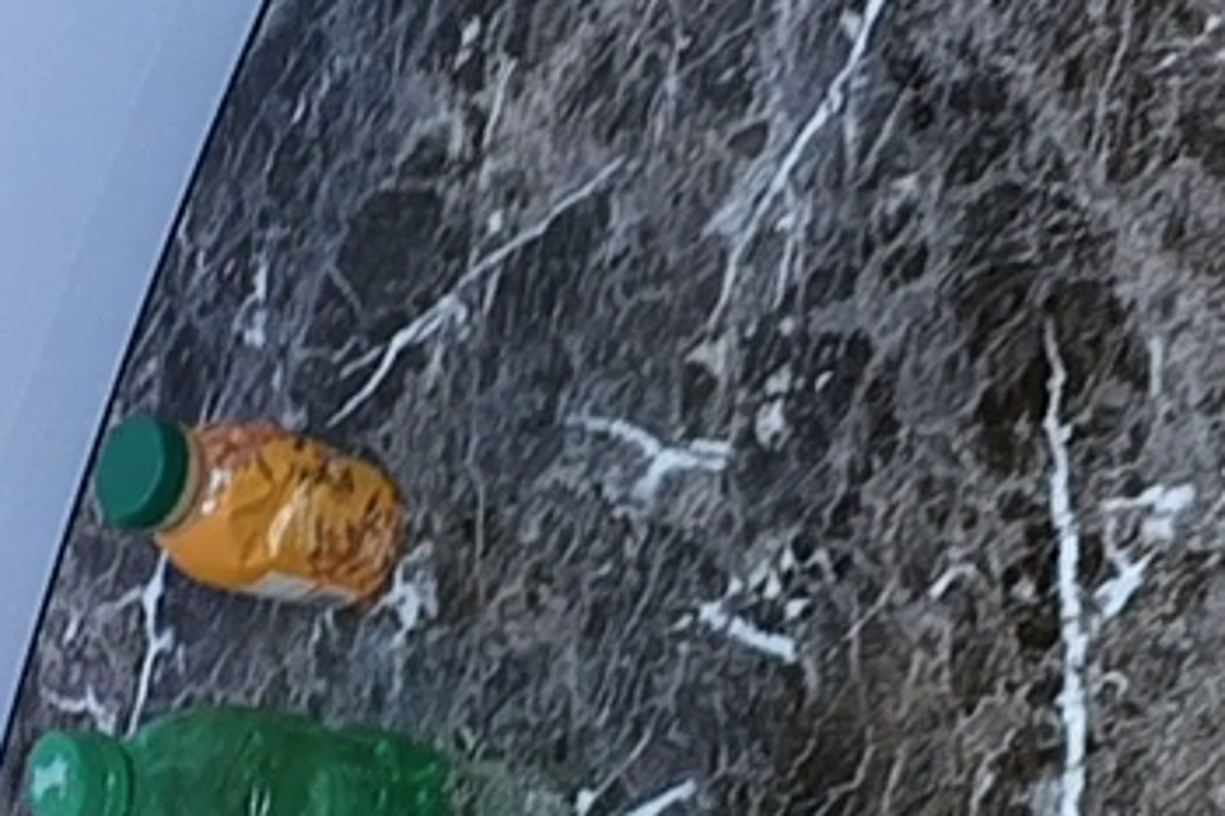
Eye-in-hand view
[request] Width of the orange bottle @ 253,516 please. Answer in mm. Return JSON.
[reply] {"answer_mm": 63}
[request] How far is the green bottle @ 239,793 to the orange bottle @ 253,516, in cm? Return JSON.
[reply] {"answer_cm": 10.7}
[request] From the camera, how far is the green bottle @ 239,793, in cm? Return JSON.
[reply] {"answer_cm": 33.3}
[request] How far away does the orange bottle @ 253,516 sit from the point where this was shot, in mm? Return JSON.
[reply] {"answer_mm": 412}
